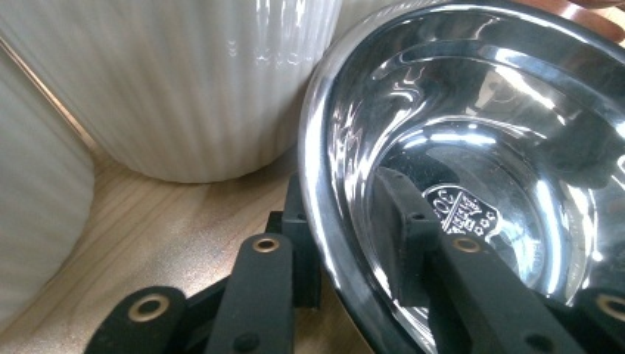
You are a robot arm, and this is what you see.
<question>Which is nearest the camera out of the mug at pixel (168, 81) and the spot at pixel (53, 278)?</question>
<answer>the mug at pixel (168, 81)</answer>
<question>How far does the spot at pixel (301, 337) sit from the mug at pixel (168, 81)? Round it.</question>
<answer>8cm</answer>
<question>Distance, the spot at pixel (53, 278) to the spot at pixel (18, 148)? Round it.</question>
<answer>5cm</answer>
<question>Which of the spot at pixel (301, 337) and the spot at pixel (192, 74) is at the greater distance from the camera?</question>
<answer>the spot at pixel (301, 337)</answer>
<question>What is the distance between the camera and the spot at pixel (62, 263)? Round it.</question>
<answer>9cm</answer>
